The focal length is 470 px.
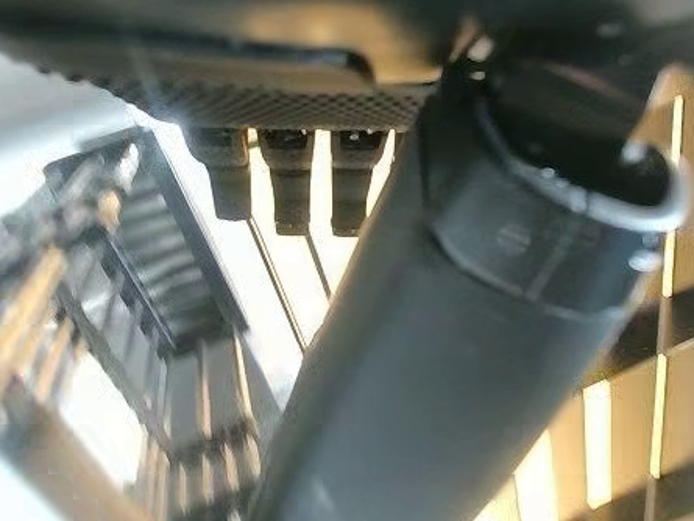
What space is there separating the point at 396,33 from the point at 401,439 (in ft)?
0.175

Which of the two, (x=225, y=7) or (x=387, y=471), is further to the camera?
(x=387, y=471)

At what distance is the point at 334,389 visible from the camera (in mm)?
69

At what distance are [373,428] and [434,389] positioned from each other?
1.2cm

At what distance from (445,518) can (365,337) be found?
0.036m

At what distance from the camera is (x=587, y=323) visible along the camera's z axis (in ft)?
0.189

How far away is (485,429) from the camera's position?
0.066 m

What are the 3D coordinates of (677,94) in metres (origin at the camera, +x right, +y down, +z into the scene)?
(0.039, -0.019, 0.056)

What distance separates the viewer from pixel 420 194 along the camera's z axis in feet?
0.184

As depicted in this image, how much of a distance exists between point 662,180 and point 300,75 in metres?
0.046

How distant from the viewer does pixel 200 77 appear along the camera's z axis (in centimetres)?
6.2

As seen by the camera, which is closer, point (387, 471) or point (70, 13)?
point (70, 13)

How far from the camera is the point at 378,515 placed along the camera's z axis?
7.7 cm

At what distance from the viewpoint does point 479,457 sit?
0.068 m

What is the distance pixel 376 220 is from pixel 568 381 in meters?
0.033

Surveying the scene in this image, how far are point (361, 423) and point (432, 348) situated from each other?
0.018m

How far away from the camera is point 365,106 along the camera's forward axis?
0.241ft

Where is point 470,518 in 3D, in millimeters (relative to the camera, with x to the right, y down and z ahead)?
(20, 42, 77)

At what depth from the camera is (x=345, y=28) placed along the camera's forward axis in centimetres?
5.2

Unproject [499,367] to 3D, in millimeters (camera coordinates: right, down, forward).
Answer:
(19, 14, 60)
